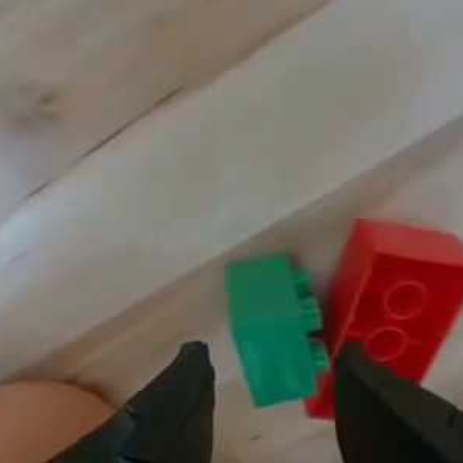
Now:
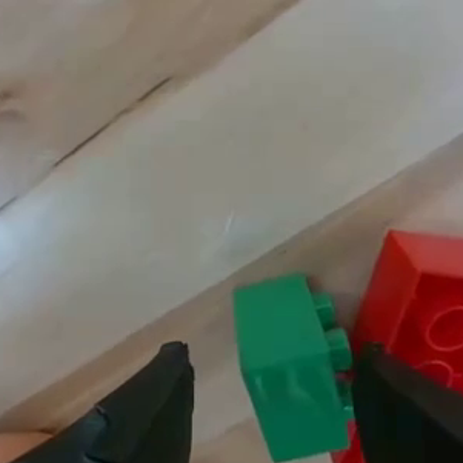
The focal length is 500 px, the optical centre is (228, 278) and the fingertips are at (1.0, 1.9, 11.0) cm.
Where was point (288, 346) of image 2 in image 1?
[270, 313]
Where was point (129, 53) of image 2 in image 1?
[151, 66]
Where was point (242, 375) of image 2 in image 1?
[233, 338]
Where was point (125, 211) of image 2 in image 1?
[139, 196]
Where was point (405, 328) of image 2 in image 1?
[364, 297]
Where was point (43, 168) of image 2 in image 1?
[73, 159]
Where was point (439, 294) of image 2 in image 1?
[392, 271]
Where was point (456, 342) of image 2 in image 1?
[407, 311]
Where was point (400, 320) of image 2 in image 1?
[361, 291]
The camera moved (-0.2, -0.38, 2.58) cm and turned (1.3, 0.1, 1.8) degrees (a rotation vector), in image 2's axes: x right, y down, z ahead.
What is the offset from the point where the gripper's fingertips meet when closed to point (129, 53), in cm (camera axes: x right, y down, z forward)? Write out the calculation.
Match in image 1: (151, 66)
Lens distortion: small
Without the rotation = (151, 66) rotated by (-1.3, -0.1, -1.8) degrees = (144, 82)
Disparity in y = 82 - 53 = 29 px
Pixels from centre = 82 - 278 = -196 px
Depth = (focal length * move down - pixels from centre * move ahead) / disparity = (500 * (-0.38) - (-196) * 2.58) / 29 = (-190 - (-505.68)) / 29 = 315.68 / 29 = 10.9 cm
Right of the camera = (x - centre x) * depth / focal length = (129 - 228) * 10.9 / 500 = -2.2 cm
Down from the camera = (y - centre y) * depth / focal length = (53 - 278) * 10.9 / 500 = -4.9 cm
From the fingertips = (right, down, depth) - fingertips = (-2.2, -4.9, 10.9) - (1.0, 1.9, 11.0) = (-3.2, -6.8, -0.1) cm
Between the fingers? no
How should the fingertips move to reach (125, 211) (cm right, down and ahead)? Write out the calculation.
Match in image 1: (139, 196)
Lens distortion: small
Without the rotation = (139, 196) rotated by (-1.3, -0.1, -1.8) degrees = (136, 210)
Disparity in x = 136 - 125 = 11 px
Pixels from centre = 136 - 228 = -92 px
Depth = (focal length * move right - pixels from centre * move ahead) / disparity = (500 * (-0.2) - (-92) * 2.58) / 11 = (-100 - (-237.36)) / 11 = 137.36 / 11 = 12.5 cm
Right of the camera = (x - centre x) * depth / focal length = (125 - 228) * 12.5 / 500 = -2.6 cm
Down from the camera = (y - centre y) * depth / focal length = (211 - 278) * 12.5 / 500 = -1.7 cm
From the fingertips = (right, down, depth) - fingertips = (-2.6, -1.7, 12.5) - (1.0, 1.9, 11.0) = (-3.6, -3.6, 1.5) cm
Between the fingers? no
